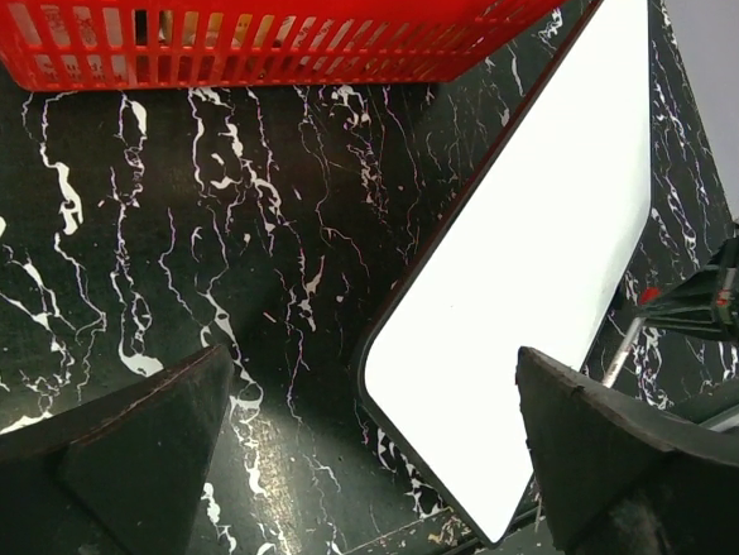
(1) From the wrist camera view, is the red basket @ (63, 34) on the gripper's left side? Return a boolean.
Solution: true
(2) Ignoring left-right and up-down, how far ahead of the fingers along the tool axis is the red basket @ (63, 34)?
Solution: about 21.2 cm
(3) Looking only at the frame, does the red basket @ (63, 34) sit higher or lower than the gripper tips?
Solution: higher
